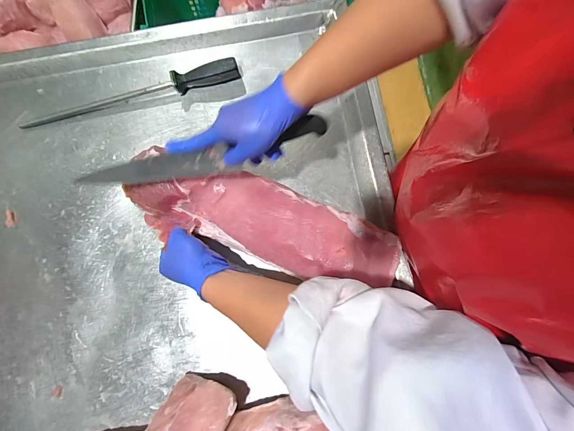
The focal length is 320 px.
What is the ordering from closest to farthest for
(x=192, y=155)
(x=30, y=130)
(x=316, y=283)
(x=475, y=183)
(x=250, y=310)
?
(x=475, y=183) < (x=316, y=283) < (x=250, y=310) < (x=192, y=155) < (x=30, y=130)

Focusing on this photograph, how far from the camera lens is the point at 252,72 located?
1.986 ft

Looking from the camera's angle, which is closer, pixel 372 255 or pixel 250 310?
pixel 250 310

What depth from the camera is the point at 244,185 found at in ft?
1.64

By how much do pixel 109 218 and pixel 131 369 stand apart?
0.838 ft

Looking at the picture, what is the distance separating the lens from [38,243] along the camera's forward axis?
1.820 feet

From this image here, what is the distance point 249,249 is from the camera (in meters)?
0.50

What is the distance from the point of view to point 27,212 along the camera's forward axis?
56.7 centimetres

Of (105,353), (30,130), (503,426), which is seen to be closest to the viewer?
(503,426)

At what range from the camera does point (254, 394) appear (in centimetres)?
49.8

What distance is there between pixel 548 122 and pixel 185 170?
395 mm

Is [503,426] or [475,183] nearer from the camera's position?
[503,426]

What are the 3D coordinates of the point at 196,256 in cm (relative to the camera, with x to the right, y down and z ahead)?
(-12.3, 5.6, 43.1)

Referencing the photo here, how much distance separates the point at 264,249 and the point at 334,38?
29.6 cm

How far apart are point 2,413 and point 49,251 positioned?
0.26 m

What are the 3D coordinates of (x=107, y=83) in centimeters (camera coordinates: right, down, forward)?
(-34.4, -25.4, 60.9)

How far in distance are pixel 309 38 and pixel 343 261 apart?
1.427ft

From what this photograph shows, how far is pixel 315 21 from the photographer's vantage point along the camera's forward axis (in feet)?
1.99

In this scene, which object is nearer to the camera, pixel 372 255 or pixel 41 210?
pixel 372 255

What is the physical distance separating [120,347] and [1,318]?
0.21 metres

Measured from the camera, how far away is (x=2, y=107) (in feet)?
1.99

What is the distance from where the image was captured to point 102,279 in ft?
1.78

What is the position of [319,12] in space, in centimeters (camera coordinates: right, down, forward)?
(6.1, -38.3, 60.0)
